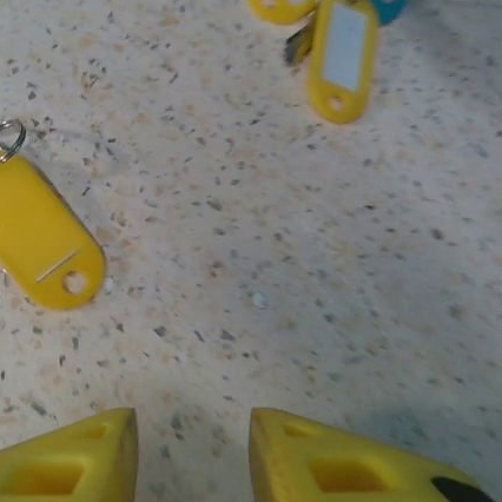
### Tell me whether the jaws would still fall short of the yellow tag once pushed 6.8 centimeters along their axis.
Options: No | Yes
No

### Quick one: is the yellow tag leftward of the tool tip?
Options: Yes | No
Yes

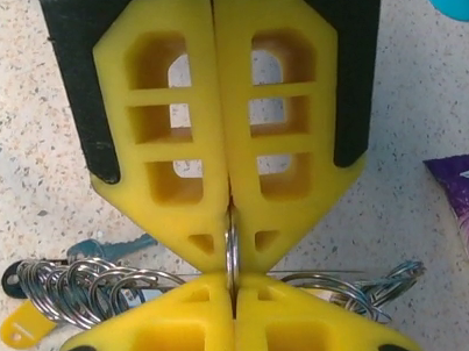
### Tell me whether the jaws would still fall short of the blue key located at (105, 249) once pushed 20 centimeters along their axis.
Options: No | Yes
No

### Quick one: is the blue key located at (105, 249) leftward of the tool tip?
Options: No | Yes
Yes

